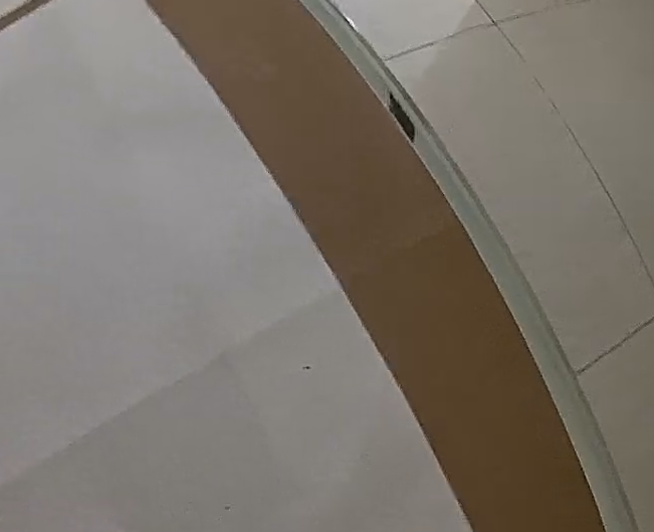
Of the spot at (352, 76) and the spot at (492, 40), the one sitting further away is the spot at (492, 40).
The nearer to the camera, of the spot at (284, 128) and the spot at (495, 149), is the spot at (284, 128).
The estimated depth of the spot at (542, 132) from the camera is 105.9 cm.
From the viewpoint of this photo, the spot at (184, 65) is 14.6 cm away.
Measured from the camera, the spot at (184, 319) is 13.2 cm away.
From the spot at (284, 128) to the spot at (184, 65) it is 2.9 cm.
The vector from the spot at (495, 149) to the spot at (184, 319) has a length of 97.2 cm.
